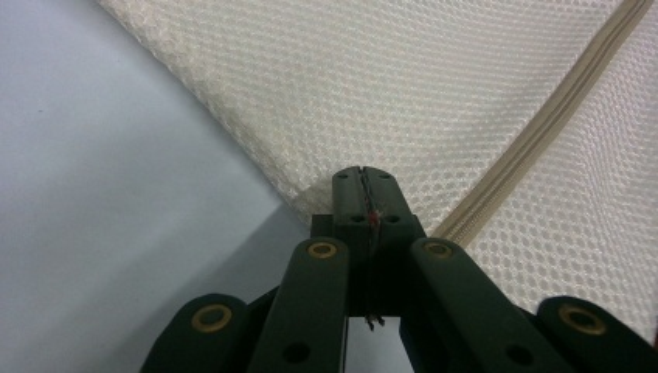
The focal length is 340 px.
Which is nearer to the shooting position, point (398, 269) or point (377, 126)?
point (398, 269)

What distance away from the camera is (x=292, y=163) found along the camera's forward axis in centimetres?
9.8

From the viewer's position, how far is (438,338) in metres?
0.060

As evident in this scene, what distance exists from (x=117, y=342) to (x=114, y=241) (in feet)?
0.089

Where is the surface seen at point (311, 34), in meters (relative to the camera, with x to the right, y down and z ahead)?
(-0.007, -0.058, 0.129)

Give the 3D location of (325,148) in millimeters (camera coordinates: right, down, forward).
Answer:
(-1, -12, 103)

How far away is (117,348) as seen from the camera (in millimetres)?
88

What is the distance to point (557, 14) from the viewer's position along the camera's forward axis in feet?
0.559

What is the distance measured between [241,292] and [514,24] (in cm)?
17.3

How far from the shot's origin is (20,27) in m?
0.105

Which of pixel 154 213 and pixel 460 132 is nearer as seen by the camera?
pixel 154 213

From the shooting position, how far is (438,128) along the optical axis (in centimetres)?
11.8

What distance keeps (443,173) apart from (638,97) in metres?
0.135

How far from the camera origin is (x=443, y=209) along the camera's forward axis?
0.107 meters

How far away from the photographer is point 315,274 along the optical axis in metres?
0.063

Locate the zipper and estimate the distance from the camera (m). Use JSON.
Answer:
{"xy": [545, 126], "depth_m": 0.144}

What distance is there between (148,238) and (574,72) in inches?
7.61

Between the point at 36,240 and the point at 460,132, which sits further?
the point at 460,132
